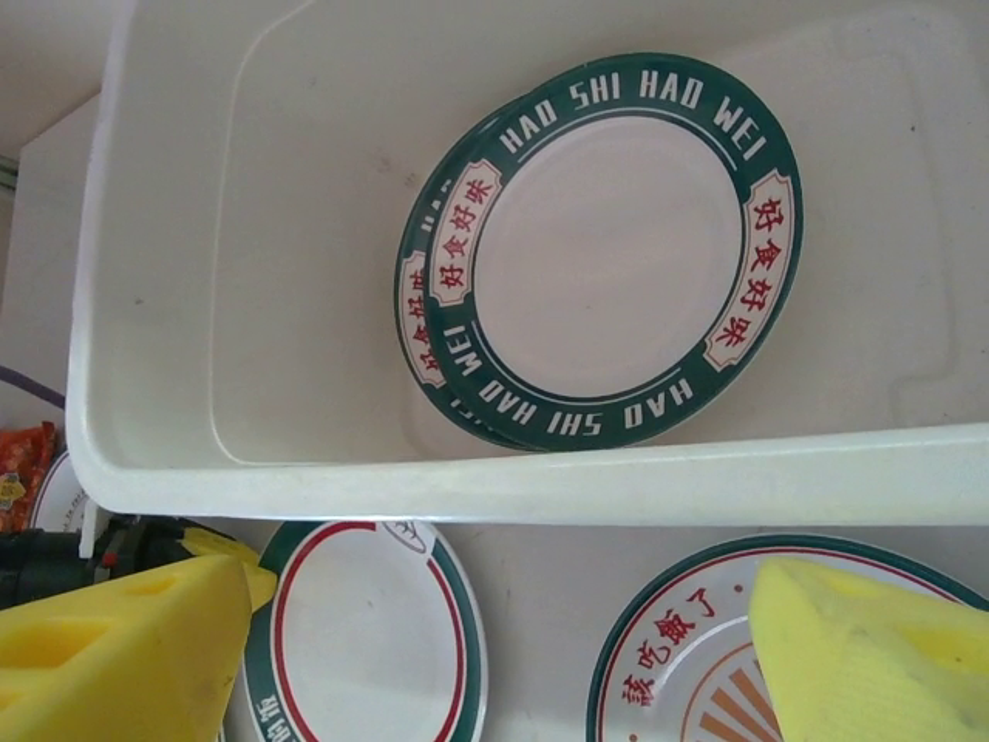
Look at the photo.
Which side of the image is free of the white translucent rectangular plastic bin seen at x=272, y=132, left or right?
right
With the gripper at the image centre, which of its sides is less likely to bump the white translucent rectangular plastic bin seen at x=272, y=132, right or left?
right
